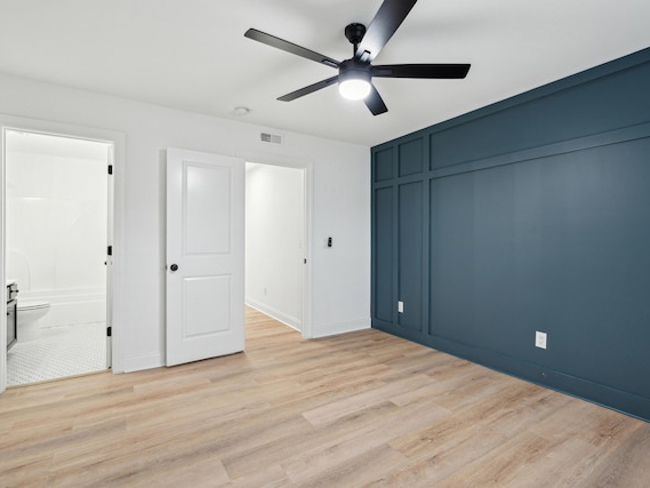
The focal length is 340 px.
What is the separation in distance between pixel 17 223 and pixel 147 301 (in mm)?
3219

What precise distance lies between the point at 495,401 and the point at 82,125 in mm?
3931

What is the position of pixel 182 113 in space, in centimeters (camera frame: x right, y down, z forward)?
(-137, -126, 337)

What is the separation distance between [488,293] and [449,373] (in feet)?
2.71

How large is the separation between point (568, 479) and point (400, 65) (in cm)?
231

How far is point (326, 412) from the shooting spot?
2.37 meters

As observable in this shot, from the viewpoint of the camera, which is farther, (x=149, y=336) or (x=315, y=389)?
(x=149, y=336)

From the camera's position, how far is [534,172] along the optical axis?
9.28 feet

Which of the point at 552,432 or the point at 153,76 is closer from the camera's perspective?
the point at 552,432

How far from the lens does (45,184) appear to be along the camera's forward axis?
5009 millimetres

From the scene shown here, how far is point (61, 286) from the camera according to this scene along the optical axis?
5.05 metres

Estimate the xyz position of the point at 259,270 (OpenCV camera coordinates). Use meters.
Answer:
(-1.05, 0.43, 5.64)

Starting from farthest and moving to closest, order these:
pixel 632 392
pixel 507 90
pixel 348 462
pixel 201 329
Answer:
1. pixel 201 329
2. pixel 507 90
3. pixel 632 392
4. pixel 348 462

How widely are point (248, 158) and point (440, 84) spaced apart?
2037 millimetres

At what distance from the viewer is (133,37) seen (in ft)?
7.06

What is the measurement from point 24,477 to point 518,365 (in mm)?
3356

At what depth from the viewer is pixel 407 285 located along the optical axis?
4082mm

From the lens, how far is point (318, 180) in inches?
164

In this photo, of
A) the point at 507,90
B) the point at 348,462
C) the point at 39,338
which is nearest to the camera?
the point at 348,462

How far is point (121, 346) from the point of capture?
3095 millimetres

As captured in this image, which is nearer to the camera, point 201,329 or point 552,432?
point 552,432

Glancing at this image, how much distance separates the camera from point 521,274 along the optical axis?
9.62ft

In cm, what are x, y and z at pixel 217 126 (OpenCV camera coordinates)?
(-109, -120, 355)
